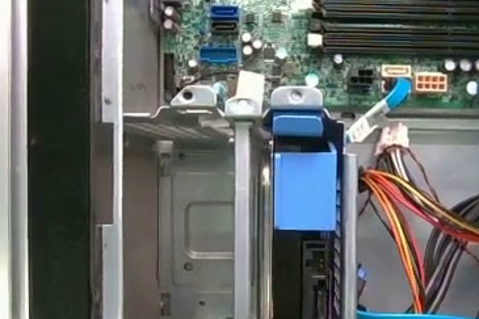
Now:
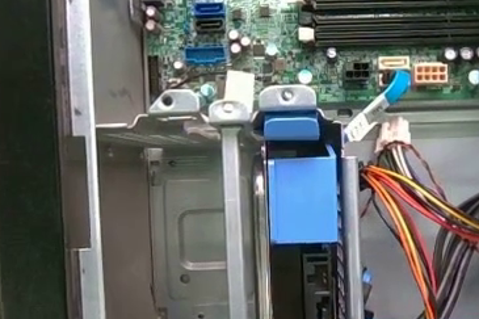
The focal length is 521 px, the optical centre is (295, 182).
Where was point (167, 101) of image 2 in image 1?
[187, 95]
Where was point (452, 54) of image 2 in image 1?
[451, 65]
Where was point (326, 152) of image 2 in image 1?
[328, 148]
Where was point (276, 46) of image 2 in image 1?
[285, 50]
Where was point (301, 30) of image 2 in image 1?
[310, 36]
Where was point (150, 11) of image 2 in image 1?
[168, 11]
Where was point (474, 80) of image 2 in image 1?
[472, 91]
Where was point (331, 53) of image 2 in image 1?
[337, 59]
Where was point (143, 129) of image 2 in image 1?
[163, 120]
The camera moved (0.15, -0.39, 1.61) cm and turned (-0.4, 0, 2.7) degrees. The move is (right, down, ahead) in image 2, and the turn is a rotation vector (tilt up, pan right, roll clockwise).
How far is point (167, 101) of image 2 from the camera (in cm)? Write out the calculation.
Match in image 1: (187, 95)
Lens distortion: small
With the camera's turn undone = (187, 95) rotated by (0.4, 0, -2.7) degrees = (183, 96)
Shift in x = 183 − 167 = 16 px
Pixels from centre = 183 − 295 = -112 px
Depth = (focal length × move right − pixels from centre × move ahead) / shift = (521 × 0.15 − (-112) × 1.61) / 16 = (78.15 − (-180.32)) / 16 = 258.47 / 16 = 16.2 cm
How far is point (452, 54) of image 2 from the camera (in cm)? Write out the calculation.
Match in image 1: (451, 65)
Lens distortion: small
With the camera's turn undone = (451, 65) rotated by (0.4, 0, -2.7) degrees = (445, 54)
Shift in x = 445 − 452 = -7 px, too small to triangulate
Depth by eye ≈ 29.2 cm
